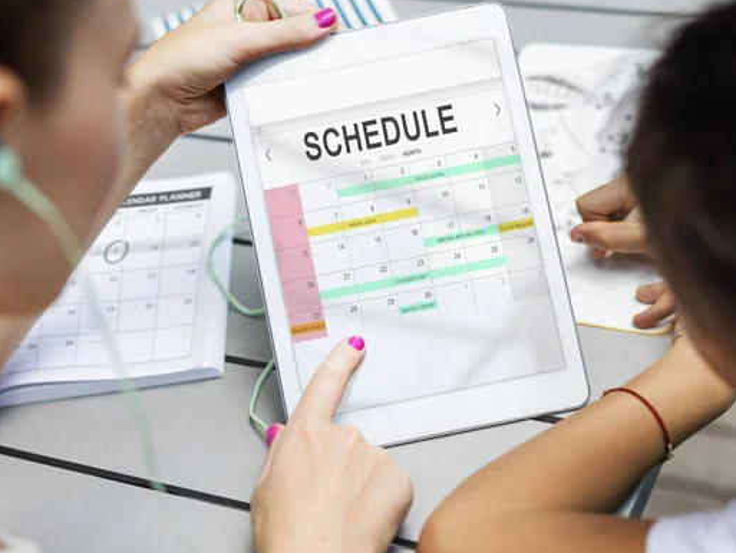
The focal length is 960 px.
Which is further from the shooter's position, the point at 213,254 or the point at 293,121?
the point at 213,254

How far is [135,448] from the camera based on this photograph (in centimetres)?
80

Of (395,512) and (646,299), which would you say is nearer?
(395,512)

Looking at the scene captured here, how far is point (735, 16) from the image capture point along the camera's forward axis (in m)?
0.51

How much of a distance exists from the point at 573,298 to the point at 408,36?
28 cm

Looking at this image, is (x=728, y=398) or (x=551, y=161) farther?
(x=551, y=161)

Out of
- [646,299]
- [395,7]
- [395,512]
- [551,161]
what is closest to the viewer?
[395,512]

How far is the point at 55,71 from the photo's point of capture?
0.50 m

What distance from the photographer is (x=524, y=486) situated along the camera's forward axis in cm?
67

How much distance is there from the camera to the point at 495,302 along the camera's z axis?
2.60 ft

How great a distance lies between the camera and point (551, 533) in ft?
2.06

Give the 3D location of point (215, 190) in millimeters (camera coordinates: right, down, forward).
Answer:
(-162, -92, 1014)

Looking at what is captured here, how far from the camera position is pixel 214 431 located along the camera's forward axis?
806 mm

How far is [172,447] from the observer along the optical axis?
31.3 inches

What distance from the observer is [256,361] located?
864 mm

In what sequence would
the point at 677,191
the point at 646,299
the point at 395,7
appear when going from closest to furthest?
the point at 677,191
the point at 646,299
the point at 395,7

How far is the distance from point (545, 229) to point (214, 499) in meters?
0.35

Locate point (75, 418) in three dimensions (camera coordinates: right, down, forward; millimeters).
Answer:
(-257, 124, 835)

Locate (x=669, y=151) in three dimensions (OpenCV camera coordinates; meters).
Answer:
(0.16, -0.07, 0.52)

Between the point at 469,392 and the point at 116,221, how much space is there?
0.42 m

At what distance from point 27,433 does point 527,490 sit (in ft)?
1.44

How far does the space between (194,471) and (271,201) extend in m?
0.23
